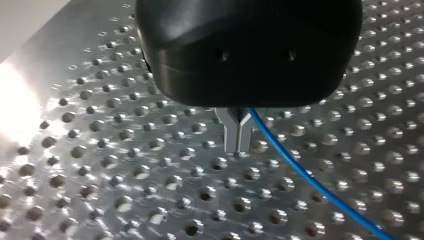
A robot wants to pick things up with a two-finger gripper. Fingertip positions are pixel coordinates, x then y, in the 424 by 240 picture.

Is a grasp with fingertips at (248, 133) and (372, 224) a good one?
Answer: Yes

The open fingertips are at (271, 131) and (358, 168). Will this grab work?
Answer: No

